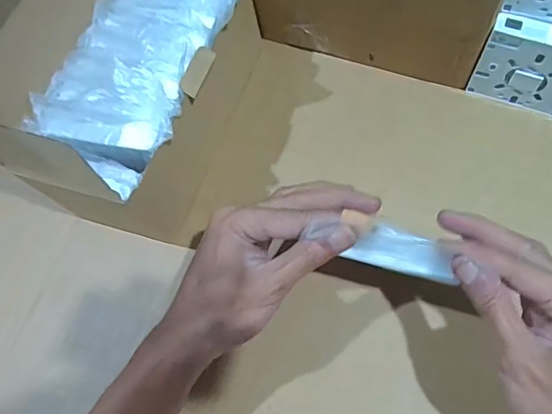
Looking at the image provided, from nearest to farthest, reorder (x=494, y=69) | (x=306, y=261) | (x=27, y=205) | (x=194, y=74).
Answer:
(x=306, y=261), (x=194, y=74), (x=494, y=69), (x=27, y=205)

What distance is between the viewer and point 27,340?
40.0cm

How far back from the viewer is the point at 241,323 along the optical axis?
0.963 feet

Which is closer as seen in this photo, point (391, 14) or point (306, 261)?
point (306, 261)

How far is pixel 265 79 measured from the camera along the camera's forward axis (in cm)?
45.9

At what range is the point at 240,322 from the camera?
0.961 feet

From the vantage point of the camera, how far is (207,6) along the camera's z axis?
0.369 metres

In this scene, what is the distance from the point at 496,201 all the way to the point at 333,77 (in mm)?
188

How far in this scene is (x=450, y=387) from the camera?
0.357 metres

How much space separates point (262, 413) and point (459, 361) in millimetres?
150

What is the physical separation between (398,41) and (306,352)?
0.270 meters

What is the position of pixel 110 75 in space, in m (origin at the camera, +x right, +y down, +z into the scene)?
(-0.114, -0.093, 0.348)

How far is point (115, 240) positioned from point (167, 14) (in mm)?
188

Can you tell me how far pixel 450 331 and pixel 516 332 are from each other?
0.109 meters

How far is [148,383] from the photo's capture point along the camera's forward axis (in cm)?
29.3

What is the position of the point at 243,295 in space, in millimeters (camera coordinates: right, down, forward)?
(-18, 52, 291)

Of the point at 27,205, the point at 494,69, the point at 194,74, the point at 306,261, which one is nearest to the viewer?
the point at 306,261

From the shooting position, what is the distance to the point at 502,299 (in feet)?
0.854

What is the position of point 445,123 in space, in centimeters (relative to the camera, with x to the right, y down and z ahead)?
(15.7, -7.7, 42.9)

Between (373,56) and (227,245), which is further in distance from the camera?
(373,56)

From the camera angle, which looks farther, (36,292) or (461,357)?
(36,292)

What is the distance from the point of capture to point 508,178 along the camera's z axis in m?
0.402

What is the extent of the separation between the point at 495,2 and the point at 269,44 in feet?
0.730
